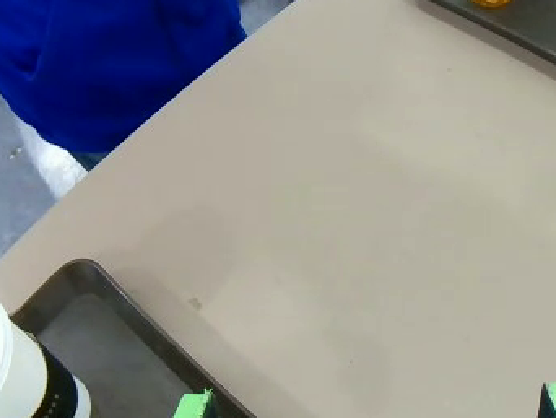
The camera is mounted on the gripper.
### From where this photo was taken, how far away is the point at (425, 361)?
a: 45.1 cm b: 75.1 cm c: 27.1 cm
a

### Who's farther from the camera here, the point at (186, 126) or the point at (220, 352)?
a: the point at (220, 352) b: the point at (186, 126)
b

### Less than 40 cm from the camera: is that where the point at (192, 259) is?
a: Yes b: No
b

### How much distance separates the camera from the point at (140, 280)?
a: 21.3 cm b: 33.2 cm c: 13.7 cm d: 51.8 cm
d

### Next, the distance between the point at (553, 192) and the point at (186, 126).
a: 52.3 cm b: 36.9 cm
b

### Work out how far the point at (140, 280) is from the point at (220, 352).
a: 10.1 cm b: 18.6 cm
a

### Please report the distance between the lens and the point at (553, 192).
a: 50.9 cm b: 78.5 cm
a

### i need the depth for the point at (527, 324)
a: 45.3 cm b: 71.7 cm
a

